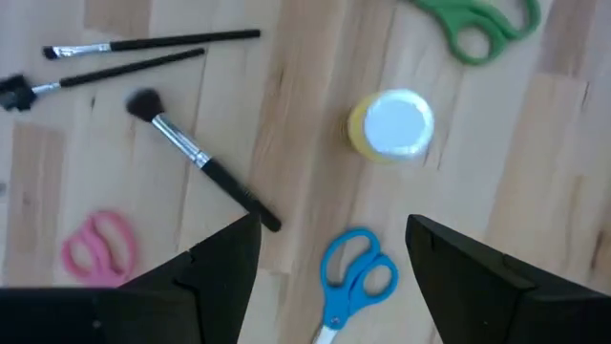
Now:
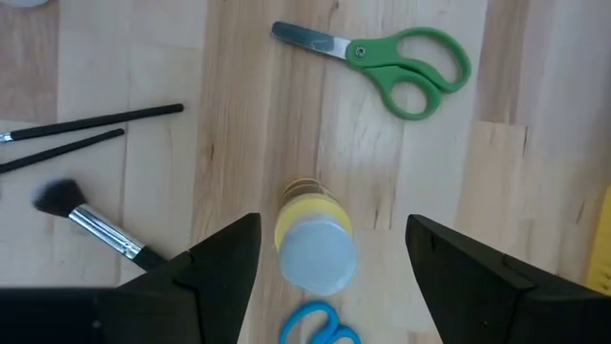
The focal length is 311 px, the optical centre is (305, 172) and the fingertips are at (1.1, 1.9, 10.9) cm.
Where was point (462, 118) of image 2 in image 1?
[523, 68]
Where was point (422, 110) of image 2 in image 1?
[484, 56]
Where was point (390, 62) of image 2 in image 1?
[460, 4]
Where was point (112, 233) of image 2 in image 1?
[185, 141]
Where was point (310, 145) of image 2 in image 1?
[373, 81]
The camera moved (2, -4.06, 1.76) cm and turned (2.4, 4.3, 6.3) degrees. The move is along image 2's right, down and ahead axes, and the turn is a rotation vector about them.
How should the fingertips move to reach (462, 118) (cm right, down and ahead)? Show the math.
In image 1: (523, 68)
Lens distortion: small
Without the rotation = (523, 68) rotated by (-2.4, -4.3, -6.3) degrees = (476, 66)
Parallax in y = 66 - 118 = -52 px
Pixels from centre = 66 - 172 = -106 px
Depth = (focal length · move down - pixels from centre · move ahead) / parallax = (311 · (-4.06) - (-106) · 1.76) / (-52) = (-1262.66 - (-186.56)) / (-52) = -1076.1 / (-52) = 20.7 cm
Right of the camera = (x - centre x) · depth / focal length = (462 - 305) · 20.7 / 311 = 10.4 cm
Down from the camera = (y - centre y) · depth / focal length = (118 - 172) · 20.7 / 311 = -3.6 cm
From the fingertips = (right, down, depth) - fingertips = (10.4, -3.6, 20.7) - (1.1, 1.9, 10.9) = (9.3, -5.5, 9.8) cm
If I closed now, would that point be between the fingertips? no
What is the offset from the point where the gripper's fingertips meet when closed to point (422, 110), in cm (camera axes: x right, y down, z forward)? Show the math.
In image 1: (484, 56)
Lens distortion: small
Without the rotation = (484, 56) rotated by (-2.4, -4.3, -6.3) degrees = (440, 58)
Parallax in y = 58 - 110 = -52 px
Pixels from centre = 58 - 172 = -114 px
Depth = (focal length · move down - pixels from centre · move ahead) / parallax = (311 · (-4.06) - (-114) · 1.76) / (-52) = (-1262.66 - (-200.64)) / (-52) = -1062.02 / (-52) = 20.4 cm
Right of the camera = (x - centre x) · depth / focal length = (422 - 305) · 20.4 / 311 = 7.7 cm
Down from the camera = (y - centre y) · depth / focal length = (110 - 172) · 20.4 / 311 = -4.1 cm
From the fingertips = (right, down, depth) - fingertips = (7.7, -4.1, 20.4) - (1.1, 1.9, 10.9) = (6.6, -6.0, 9.5) cm
If I closed now, would that point be between the fingertips? no
